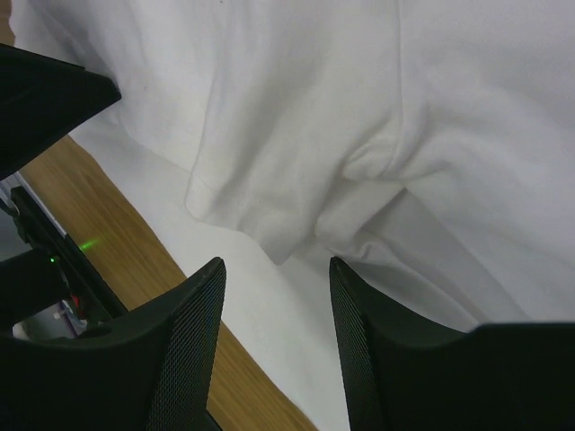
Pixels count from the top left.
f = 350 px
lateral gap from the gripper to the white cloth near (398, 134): 1.5 inches to the right
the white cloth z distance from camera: 4.2 inches
